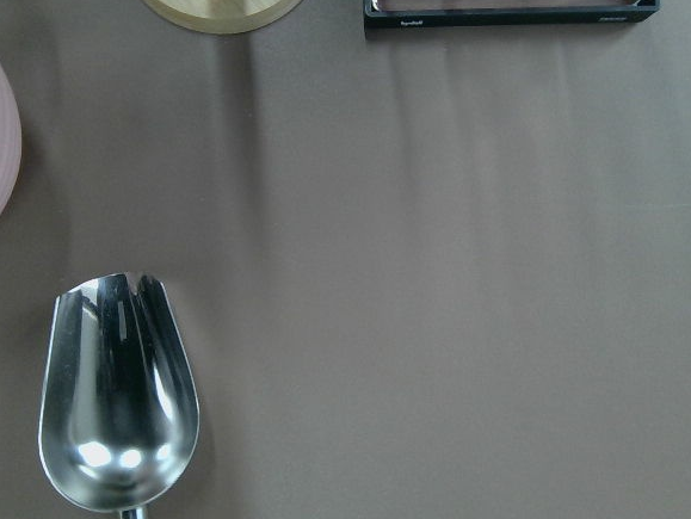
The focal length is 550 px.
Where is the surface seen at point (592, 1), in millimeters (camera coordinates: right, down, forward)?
(180, -188, 403)

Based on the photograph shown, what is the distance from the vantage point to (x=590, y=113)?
1.328 ft

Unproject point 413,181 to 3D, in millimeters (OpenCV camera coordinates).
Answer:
(48, -55, 394)

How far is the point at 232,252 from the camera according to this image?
1.258 ft

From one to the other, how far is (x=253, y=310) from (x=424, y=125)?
0.587 feet

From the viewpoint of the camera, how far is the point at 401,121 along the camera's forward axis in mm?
396

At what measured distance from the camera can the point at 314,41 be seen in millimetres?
397

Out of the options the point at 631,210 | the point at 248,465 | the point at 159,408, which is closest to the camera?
the point at 159,408

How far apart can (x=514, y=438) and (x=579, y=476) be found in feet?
0.173

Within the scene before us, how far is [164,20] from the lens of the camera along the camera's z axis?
0.392 meters

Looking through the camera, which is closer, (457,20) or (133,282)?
(133,282)

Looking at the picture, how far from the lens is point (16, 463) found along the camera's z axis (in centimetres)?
36.6

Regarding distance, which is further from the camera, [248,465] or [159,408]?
[248,465]

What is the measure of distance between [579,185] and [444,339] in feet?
0.488

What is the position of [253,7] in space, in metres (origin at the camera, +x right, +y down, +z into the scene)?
(-0.064, -0.176, 0.385)

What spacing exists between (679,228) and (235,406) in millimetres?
342

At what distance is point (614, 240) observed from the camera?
1.310ft

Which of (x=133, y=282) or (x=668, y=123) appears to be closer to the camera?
(x=133, y=282)

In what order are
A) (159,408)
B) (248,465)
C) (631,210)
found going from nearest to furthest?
(159,408)
(248,465)
(631,210)

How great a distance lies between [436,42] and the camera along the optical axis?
0.402 meters

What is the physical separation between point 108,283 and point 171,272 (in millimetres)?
41

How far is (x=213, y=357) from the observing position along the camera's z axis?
0.378m

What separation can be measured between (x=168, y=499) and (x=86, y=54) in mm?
313
